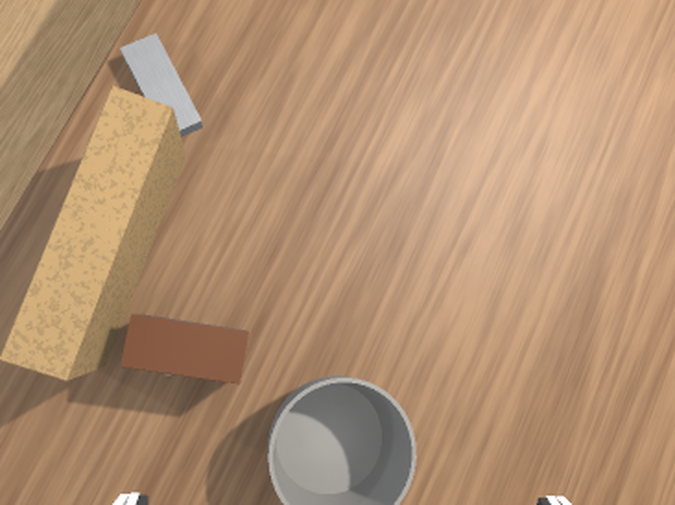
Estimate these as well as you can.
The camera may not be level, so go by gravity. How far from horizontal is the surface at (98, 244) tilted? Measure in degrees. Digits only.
0
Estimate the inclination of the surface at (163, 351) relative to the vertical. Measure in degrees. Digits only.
90
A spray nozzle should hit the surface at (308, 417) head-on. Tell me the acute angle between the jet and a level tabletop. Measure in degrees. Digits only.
90
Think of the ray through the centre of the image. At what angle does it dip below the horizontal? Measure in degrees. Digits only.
78
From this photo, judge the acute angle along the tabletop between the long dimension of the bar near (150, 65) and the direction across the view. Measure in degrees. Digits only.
62
